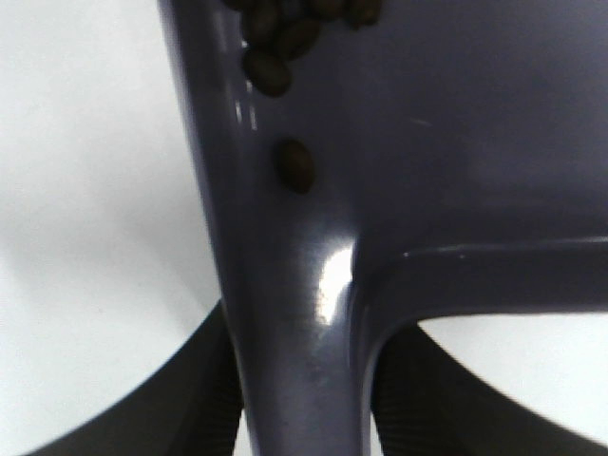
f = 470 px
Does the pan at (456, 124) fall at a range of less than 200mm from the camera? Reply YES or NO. YES
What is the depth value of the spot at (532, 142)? 110mm
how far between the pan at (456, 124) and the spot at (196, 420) 82mm
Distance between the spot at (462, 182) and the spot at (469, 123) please 15mm
